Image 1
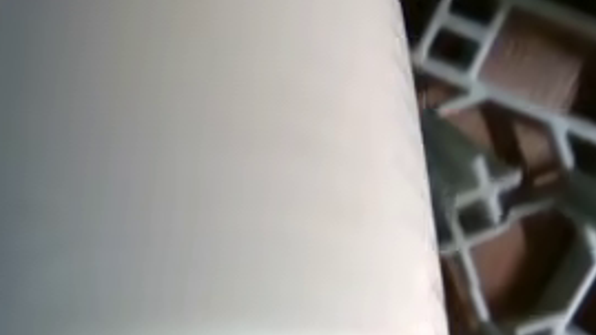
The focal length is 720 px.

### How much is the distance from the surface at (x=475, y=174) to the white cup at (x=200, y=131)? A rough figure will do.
Roughly 77 millimeters in a straight line.

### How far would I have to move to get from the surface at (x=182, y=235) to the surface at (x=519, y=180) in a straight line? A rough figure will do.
Roughly 165 millimeters.

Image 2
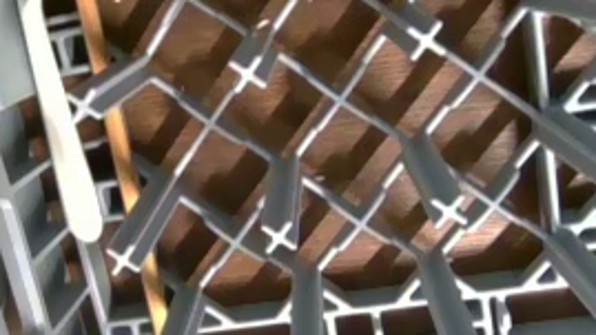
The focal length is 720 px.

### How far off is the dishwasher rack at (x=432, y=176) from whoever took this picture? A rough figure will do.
Somewhere near 265 millimeters.

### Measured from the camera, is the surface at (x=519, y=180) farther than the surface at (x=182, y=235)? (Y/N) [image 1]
Y

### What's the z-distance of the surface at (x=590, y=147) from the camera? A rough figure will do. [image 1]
Approximately 222 millimeters.

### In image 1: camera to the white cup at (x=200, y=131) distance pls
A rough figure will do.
Approximately 86 millimeters.

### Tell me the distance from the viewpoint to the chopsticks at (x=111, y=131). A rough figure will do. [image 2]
Close to 295 millimeters.

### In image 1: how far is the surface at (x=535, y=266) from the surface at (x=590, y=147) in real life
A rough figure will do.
Roughly 42 millimeters.

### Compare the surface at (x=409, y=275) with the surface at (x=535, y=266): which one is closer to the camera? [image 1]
The surface at (x=409, y=275) sits closer.

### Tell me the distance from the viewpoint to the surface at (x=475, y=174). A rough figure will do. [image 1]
It's about 147 millimeters away.

